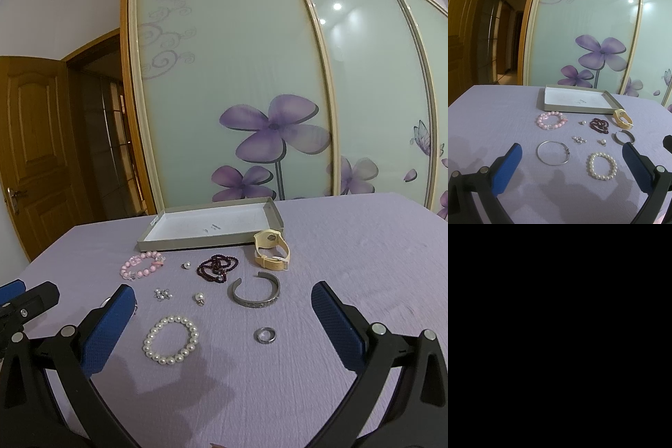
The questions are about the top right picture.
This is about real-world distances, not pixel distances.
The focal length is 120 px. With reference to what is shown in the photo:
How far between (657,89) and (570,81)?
105.1 centimetres

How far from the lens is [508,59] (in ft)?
10.190

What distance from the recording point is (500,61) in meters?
2.833

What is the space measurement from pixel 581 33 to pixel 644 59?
657 mm

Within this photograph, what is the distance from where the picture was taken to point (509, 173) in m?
0.081

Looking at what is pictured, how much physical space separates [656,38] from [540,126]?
1.275 meters

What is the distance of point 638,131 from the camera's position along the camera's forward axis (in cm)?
34.2

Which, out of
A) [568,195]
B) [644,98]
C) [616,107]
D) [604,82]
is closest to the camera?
[568,195]

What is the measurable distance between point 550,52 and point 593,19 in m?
0.397

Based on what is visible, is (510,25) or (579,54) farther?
(510,25)

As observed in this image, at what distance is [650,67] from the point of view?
893 mm

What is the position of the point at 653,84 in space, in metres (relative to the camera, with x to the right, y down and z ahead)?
(1.006, -0.299, 1.003)

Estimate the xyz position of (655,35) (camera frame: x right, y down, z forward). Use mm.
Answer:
(882, -741, 696)

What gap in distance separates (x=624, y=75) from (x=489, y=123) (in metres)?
1.020

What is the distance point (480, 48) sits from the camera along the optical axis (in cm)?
148.2

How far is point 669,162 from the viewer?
8.60 inches

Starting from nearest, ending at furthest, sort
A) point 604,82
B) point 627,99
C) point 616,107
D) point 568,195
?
point 568,195 → point 616,107 → point 627,99 → point 604,82

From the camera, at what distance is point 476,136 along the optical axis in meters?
0.250

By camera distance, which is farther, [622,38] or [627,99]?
[622,38]

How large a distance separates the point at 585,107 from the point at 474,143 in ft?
1.116

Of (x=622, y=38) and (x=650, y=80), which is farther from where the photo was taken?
(x=650, y=80)

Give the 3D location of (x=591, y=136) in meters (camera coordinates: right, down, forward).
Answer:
(0.082, 0.065, 0.307)

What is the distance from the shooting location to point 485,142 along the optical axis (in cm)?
24.2
